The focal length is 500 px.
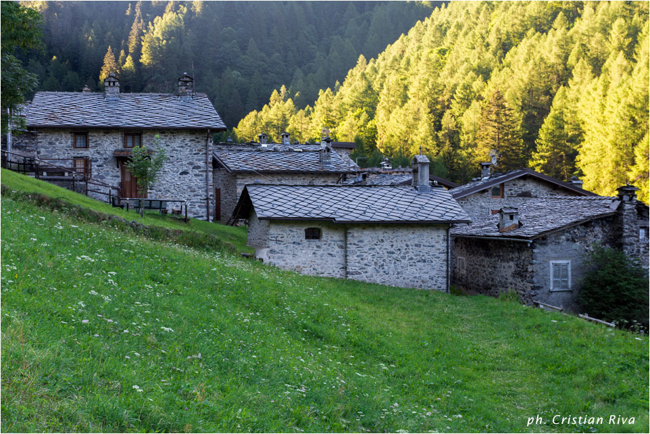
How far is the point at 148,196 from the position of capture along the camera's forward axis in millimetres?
26406

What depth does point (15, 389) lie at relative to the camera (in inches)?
181

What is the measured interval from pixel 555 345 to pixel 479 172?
45549mm

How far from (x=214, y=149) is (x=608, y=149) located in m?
34.0

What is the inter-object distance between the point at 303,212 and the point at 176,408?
13.5 metres

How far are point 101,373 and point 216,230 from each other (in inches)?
733

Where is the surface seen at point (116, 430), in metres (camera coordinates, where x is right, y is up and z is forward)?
(-1.91, -1.95, 4.57)

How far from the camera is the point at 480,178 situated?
106 feet

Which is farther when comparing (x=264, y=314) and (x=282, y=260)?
(x=282, y=260)

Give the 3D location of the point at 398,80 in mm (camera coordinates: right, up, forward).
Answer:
(11283, 20762, 76125)

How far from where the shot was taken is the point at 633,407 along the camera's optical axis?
338 inches

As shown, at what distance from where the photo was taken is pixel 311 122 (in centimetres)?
7519

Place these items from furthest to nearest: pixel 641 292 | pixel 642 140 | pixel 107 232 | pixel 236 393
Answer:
pixel 642 140 > pixel 641 292 > pixel 107 232 > pixel 236 393

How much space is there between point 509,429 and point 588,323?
7.82 m

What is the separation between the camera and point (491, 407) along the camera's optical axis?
26.9ft

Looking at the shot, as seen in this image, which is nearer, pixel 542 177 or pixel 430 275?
pixel 430 275

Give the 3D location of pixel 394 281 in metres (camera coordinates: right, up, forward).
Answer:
(2.60, -2.42, 18.73)

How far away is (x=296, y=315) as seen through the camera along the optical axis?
415 inches

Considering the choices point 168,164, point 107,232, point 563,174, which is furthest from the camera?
point 563,174

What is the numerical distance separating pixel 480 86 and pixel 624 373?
61.2 meters

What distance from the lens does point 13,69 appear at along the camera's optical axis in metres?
21.1

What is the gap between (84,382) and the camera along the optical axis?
5.07m
